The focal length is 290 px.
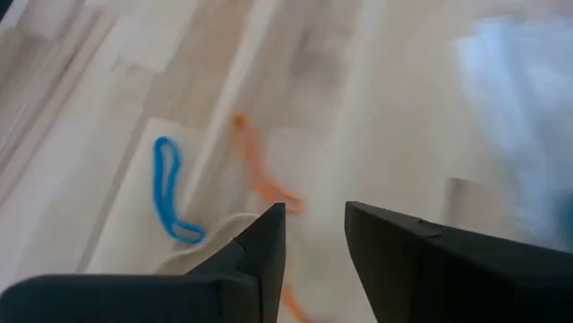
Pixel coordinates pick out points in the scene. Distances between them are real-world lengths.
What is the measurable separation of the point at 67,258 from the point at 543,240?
0.32m

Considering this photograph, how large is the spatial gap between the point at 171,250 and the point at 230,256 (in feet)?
0.47

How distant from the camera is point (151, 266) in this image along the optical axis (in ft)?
0.61

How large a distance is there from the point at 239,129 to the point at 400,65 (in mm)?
135

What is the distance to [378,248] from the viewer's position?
7.9 cm

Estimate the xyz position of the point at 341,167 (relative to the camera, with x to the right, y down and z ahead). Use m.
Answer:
(0.038, 0.003, 0.205)

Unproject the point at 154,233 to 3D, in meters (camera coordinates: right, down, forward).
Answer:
(-0.089, 0.046, 0.190)

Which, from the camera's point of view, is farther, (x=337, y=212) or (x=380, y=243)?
(x=337, y=212)

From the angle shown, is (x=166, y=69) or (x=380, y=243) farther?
(x=166, y=69)

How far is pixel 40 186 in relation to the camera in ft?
0.64

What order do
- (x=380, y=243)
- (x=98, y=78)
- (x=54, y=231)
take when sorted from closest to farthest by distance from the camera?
(x=380, y=243), (x=54, y=231), (x=98, y=78)

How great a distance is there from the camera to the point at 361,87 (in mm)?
220

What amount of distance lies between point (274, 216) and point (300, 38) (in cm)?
18.0

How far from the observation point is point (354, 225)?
0.315 feet

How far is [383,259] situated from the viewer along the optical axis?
7.6 cm

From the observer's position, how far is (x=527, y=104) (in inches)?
8.68

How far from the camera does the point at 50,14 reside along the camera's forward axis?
225 mm
